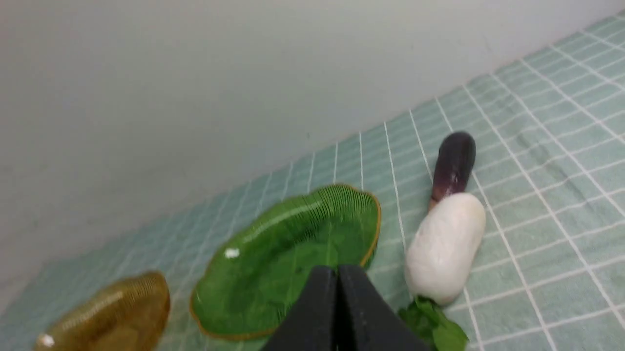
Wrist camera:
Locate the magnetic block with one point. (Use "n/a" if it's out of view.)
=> n/a
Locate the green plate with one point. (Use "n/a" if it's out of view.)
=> x=293, y=248
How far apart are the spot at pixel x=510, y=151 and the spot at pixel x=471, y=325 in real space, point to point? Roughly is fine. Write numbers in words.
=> two hundred forty-nine millimetres
